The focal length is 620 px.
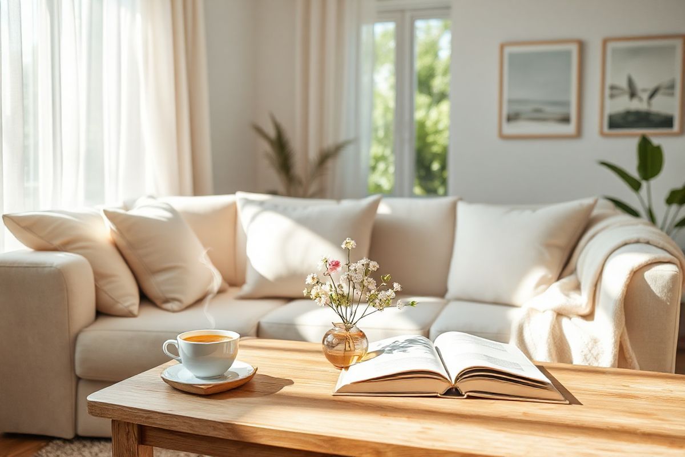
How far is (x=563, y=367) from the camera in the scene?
60.4 inches

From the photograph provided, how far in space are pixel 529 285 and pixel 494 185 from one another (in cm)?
204

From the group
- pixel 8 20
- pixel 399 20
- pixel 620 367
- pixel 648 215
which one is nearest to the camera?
pixel 620 367

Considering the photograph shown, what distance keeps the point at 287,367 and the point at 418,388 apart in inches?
14.5

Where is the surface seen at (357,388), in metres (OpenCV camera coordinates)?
(0.03, 0.34, 1.31)

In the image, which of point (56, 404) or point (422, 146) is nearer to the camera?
point (56, 404)

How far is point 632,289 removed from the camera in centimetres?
207

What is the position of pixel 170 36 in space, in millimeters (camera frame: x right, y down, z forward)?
(-1008, -1121, 3611)

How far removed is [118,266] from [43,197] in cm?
64

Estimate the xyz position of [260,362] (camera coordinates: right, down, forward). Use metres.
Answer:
(-0.21, 0.34, 1.57)

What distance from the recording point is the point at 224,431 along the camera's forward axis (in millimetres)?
1158

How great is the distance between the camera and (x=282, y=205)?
2.95 m

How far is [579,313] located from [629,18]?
2.82m

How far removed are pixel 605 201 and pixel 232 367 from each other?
7.39 ft

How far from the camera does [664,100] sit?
415cm

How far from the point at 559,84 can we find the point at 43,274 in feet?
11.6

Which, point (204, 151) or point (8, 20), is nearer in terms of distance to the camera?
point (8, 20)

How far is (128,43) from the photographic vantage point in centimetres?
337

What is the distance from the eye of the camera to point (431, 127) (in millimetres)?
4773

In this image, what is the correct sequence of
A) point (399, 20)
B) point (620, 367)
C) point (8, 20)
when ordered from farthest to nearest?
point (399, 20)
point (8, 20)
point (620, 367)

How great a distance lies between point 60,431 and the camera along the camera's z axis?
7.28 feet

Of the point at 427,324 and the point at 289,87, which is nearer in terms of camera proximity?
the point at 427,324

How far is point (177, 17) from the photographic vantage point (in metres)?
3.71
